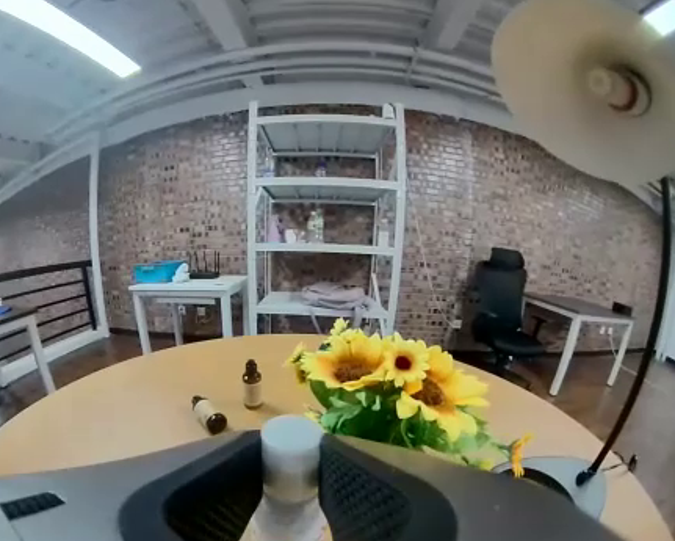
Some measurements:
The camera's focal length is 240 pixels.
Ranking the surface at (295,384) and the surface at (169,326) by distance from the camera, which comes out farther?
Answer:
The surface at (169,326)
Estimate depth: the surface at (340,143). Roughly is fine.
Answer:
Approximately 1894 millimeters
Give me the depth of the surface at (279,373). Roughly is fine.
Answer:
Approximately 434 millimeters
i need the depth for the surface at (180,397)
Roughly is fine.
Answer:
Approximately 305 millimeters
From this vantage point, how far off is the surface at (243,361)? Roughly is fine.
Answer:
Approximately 472 millimeters
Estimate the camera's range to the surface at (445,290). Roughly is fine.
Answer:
Approximately 2266 millimeters
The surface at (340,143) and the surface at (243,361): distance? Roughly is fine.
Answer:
Approximately 1907 millimeters
